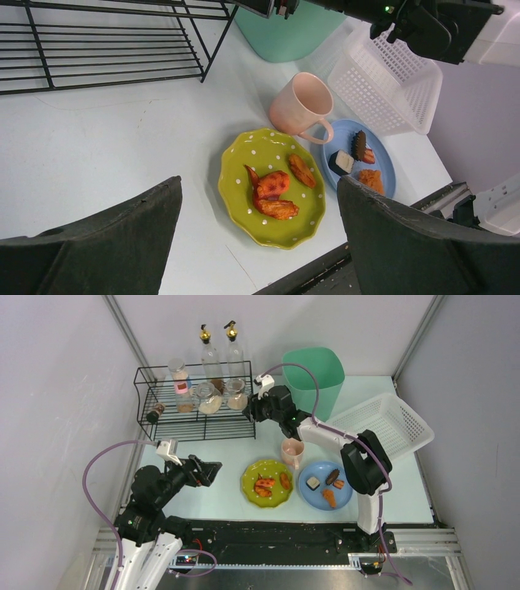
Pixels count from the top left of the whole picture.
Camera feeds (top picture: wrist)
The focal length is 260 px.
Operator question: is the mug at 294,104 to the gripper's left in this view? no
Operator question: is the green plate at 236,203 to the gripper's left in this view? yes
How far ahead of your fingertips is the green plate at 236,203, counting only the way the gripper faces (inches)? Close to 4.2 inches.
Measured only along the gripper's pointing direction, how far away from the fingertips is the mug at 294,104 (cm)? Around 25.2 centimeters to go.
